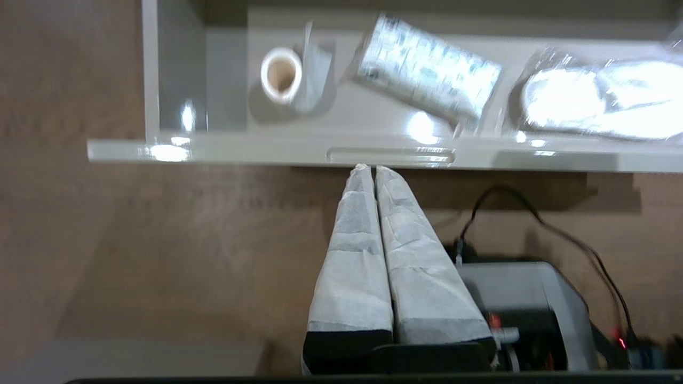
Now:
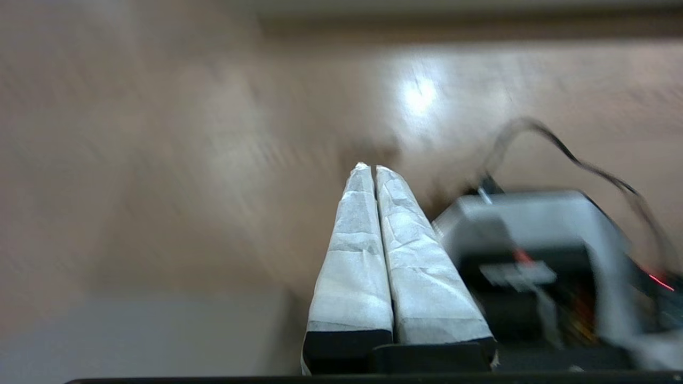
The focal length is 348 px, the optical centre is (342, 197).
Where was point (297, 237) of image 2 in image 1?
[278, 289]
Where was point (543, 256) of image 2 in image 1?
[510, 317]
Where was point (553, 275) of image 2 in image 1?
[517, 335]
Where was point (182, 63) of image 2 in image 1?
hidden
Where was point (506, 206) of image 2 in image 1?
[477, 269]
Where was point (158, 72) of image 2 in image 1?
hidden
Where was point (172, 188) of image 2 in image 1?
[154, 237]
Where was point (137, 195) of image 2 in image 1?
[118, 244]
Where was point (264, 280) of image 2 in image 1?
[242, 332]
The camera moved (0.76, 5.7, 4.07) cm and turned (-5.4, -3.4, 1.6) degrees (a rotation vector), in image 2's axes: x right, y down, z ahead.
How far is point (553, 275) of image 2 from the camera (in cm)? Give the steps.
Match in image 1: (517, 335)
Lens distortion: small
Corrected for the turn = (517, 335) rotated by (5.4, 3.4, -1.6) degrees = (541, 297)
Shift in y = 297 - 275 = 22 px
Pixels from centre = 297 - 197 = 100 px
Depth = (focal length * move down - pixels from centre * move ahead) / shift = (348 * 5.7 - 100 * 4.07) / 22 = (1983.6 - 407) / 22 = 1576.6 / 22 = 71.7 cm
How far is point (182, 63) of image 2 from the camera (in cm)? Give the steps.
Match in image 1: hidden, so can't triangulate
Depth by eye: about 87.1 cm
